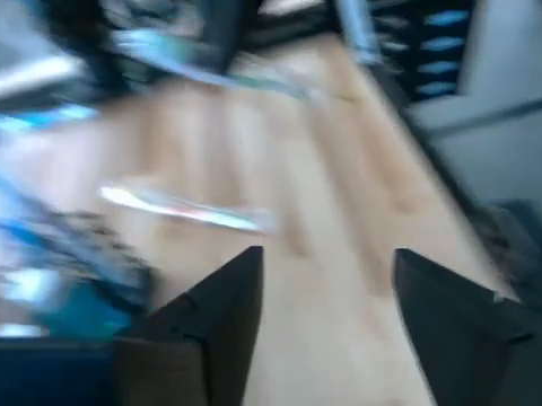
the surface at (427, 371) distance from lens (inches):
3.3
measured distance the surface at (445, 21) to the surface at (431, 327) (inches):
24.1
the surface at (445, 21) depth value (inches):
21.7
